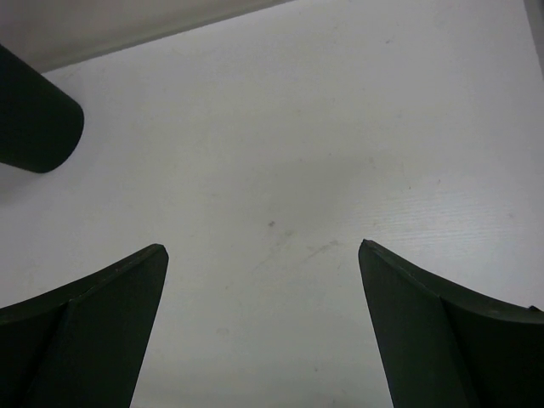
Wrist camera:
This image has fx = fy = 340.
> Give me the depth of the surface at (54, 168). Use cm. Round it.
Approximately 71 cm.
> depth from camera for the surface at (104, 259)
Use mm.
Approximately 596 mm.
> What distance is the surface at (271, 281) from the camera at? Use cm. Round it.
Approximately 48 cm.
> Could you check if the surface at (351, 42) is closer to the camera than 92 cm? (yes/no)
Yes.
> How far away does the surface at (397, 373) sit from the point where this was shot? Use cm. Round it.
Approximately 11 cm.
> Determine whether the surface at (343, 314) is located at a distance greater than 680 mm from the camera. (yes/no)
No.
